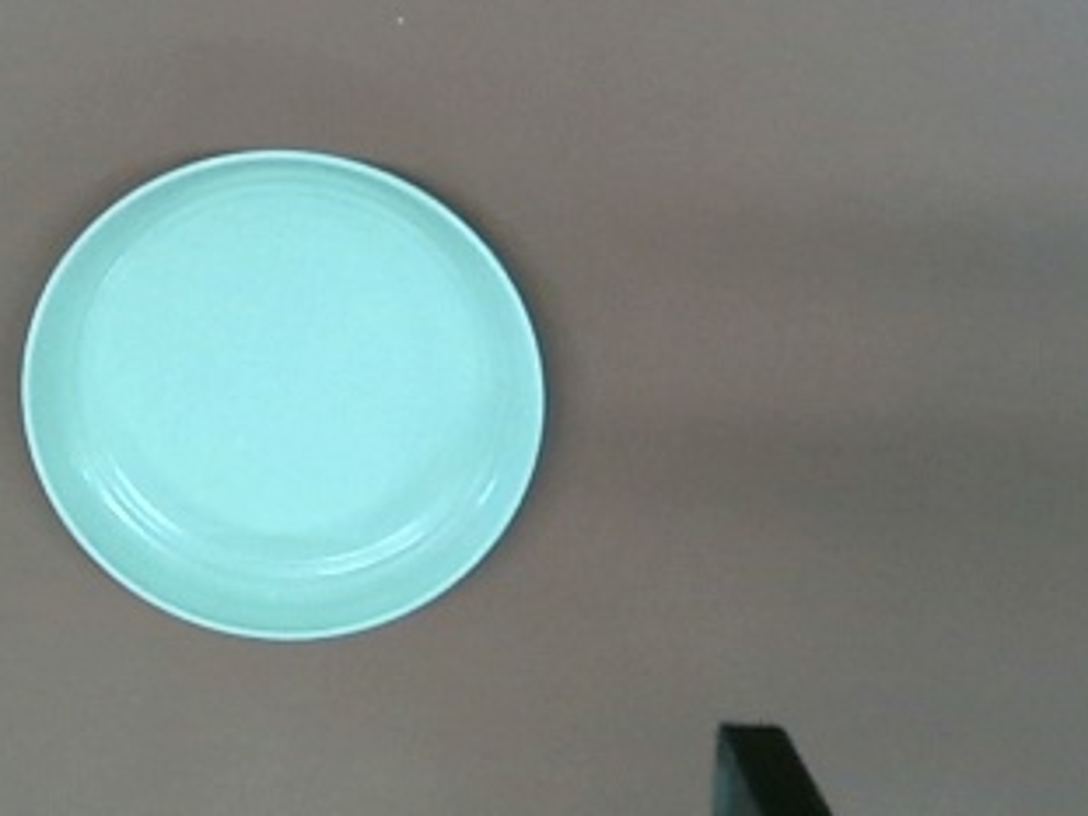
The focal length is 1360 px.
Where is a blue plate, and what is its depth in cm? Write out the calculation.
Position in the image: (281, 376)
Opposite edges: (26, 393), (540, 393)
Size in the image = 540 − 26 = 514 px
Physical size ≈ 19.6 cm
Distance from the camera = focal length × physical size ÷ size in the image = 1360 × 19.6 ÷ 514 = 51.9 cm
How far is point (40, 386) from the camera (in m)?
0.517
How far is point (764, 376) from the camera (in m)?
0.535
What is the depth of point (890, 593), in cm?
56.0
